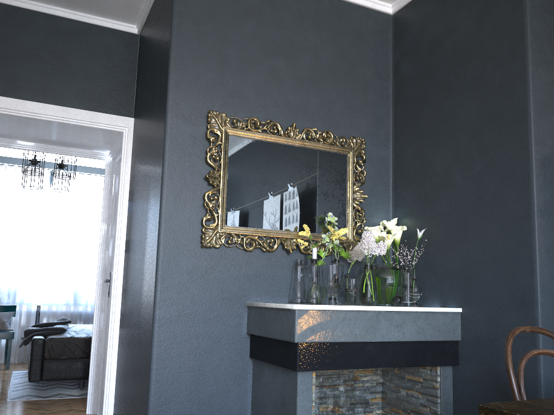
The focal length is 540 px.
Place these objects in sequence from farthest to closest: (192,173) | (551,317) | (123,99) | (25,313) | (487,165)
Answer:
(25,313) → (123,99) → (192,173) → (487,165) → (551,317)

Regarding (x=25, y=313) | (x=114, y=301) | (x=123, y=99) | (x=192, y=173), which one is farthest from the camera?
(x=25, y=313)

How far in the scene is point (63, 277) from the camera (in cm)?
785

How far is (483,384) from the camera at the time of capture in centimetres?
264

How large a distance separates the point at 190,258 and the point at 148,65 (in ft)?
4.84

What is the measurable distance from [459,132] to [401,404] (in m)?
1.58

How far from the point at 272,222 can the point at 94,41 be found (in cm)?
205

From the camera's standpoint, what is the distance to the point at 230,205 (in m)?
3.00

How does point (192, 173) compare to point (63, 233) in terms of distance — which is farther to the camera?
point (63, 233)

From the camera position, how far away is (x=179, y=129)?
2965mm

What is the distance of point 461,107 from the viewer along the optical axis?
300 cm

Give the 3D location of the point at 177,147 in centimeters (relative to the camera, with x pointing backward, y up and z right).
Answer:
(-294, 33, -54)

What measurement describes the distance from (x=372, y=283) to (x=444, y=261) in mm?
427

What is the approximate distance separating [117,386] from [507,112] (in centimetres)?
292

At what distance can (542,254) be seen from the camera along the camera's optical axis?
2.45 meters

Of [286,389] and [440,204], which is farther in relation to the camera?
[440,204]

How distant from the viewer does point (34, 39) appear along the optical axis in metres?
3.81

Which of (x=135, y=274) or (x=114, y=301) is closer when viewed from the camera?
(x=135, y=274)

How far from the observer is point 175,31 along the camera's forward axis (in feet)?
9.96

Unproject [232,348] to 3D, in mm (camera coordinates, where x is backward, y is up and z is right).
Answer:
(-2914, -767, -241)

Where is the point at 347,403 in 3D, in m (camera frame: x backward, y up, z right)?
(-3.11, -1.15, 0.42)

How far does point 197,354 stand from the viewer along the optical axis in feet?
9.28

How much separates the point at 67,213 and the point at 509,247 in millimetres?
6861
